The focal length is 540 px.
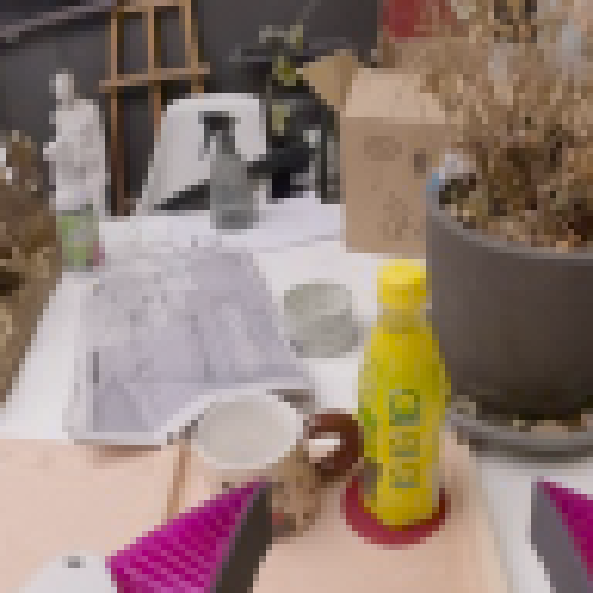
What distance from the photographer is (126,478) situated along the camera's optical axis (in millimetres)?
494

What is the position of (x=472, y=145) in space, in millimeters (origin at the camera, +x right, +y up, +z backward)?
(153, 136, -451)

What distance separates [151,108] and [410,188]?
1.994m

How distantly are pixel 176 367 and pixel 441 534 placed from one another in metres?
0.359

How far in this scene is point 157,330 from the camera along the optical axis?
0.697 m

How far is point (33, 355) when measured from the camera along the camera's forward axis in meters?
0.687

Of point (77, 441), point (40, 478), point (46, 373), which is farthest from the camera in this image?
point (46, 373)

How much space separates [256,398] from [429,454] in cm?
15.0

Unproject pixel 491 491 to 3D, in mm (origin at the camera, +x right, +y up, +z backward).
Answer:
(167, -176, -438)

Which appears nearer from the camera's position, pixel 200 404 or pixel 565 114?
pixel 565 114

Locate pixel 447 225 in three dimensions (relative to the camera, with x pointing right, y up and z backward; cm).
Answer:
(12.7, 6.1, -44.5)

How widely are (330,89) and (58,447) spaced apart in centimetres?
61.8

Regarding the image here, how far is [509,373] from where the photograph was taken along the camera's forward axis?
1.494 ft

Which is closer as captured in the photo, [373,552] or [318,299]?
[373,552]

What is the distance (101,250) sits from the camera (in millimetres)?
873

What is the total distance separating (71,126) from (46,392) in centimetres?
192.4

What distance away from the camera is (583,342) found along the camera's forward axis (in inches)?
16.43

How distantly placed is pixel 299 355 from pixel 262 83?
2008mm

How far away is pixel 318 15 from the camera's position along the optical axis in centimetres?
219.1

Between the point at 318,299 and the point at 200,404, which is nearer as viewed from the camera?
the point at 200,404

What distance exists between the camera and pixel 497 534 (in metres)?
0.398

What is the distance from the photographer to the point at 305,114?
1956mm

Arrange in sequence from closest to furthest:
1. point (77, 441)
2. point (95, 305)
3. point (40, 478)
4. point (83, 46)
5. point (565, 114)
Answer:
point (565, 114) → point (40, 478) → point (77, 441) → point (95, 305) → point (83, 46)
